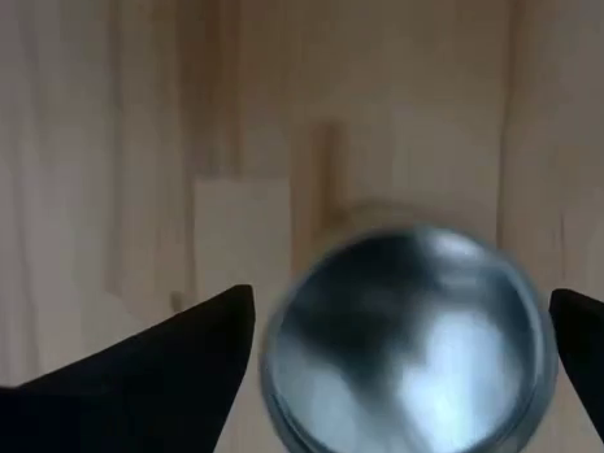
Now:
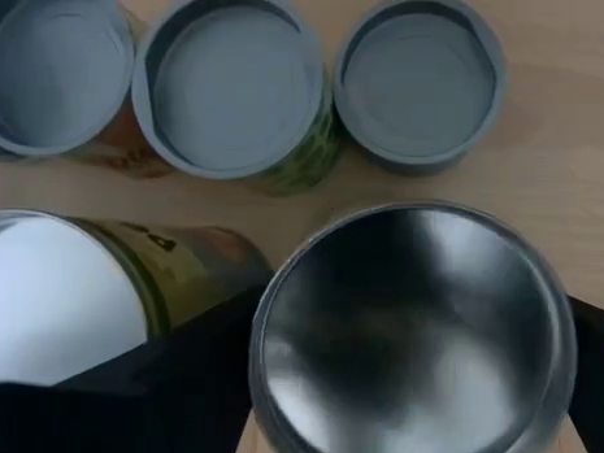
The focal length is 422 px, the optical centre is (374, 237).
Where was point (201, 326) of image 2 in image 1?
on the gripper
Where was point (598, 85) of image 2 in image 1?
out of view
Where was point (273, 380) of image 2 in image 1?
moved
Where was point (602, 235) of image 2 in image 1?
out of view
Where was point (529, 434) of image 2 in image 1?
moved
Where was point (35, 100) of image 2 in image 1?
out of view
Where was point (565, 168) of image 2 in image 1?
out of view
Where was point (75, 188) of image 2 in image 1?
out of view
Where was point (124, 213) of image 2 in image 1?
out of view
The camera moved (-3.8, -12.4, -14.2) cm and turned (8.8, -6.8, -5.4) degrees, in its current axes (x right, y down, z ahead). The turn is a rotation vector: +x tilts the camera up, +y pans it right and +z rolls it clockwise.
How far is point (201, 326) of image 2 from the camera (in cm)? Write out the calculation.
In image 1: it moves with the camera, so can't triangulate
Estimated depth: about 7.9 cm
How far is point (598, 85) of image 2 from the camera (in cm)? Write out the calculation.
In image 1: out of view, so can't triangulate
Estimated depth: about 18.6 cm
